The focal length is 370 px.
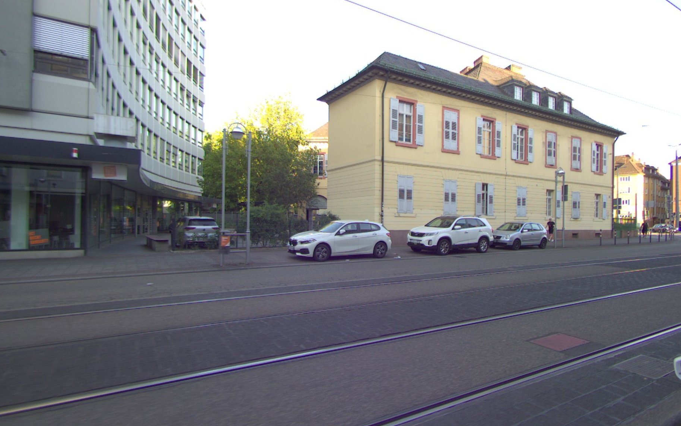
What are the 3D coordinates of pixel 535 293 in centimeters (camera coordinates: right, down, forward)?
(365, 145, 691)

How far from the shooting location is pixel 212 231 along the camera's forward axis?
618 inches

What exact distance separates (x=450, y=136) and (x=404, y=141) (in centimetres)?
392

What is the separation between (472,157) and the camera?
77.2ft

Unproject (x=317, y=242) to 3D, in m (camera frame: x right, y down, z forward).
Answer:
(-0.85, 1.02, 13.35)

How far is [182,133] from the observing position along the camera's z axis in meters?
38.2

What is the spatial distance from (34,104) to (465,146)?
21.3m

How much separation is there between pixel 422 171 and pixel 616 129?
22.7 metres

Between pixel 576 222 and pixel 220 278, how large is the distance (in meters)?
30.3

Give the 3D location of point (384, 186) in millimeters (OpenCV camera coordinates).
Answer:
(2378, -1389, 19883)

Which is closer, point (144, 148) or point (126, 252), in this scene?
point (126, 252)

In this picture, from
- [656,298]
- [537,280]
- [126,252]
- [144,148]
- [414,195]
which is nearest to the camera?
[656,298]

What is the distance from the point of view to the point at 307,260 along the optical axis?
42.0ft

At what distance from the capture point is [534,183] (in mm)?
26906

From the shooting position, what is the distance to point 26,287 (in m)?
7.76

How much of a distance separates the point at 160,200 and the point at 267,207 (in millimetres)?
20149

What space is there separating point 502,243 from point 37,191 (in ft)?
96.8

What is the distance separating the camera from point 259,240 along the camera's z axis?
16943 millimetres

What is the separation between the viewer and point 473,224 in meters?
17.4

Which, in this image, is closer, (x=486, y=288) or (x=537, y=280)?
(x=486, y=288)

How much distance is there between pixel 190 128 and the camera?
4007 centimetres

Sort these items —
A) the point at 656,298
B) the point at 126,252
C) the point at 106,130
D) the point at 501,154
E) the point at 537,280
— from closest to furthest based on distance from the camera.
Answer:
1. the point at 656,298
2. the point at 537,280
3. the point at 106,130
4. the point at 126,252
5. the point at 501,154

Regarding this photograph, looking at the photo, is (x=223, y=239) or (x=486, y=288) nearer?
(x=486, y=288)
